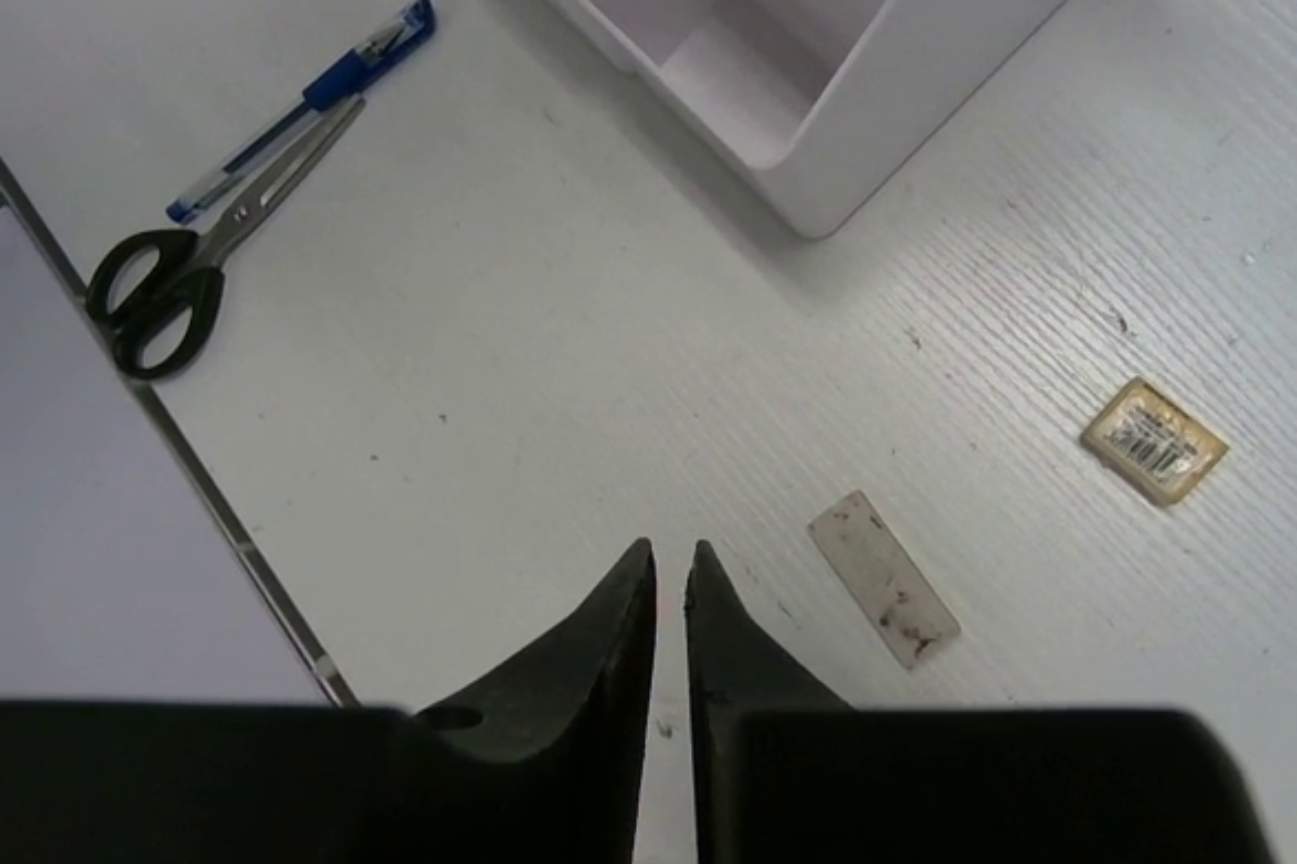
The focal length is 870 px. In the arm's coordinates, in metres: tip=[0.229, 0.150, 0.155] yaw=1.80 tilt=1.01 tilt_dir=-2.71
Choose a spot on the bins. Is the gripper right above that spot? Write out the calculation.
Bins: at (818, 58)
Going straight down, the gripper lands at: (817, 553)
Error right in the picture: about 0.003 m
Error up in the picture: about 0.166 m
Picture right, in the arm's axes = (cos(yaw), sin(yaw)) = (cos(1.80), sin(1.80)) = (-0.227, 0.974)
Picture up, in the arm's axes = (-sin(yaw), cos(yaw)) = (-0.974, -0.227)
Move = error right * picture right + error up * picture up = 0.003 * (-0.227, 0.974) + 0.166 * (-0.974, -0.227) = (-0.162, -0.035) m
Target = tip + move = (0.229, 0.150) + (-0.162, -0.035) = (0.067, 0.115) m
Distance to move = sqrt((-0.162)^2 + (-0.035)^2) = 0.166 m
Lined up (within 0.02 m)? 0.166 >= 0.02, so no
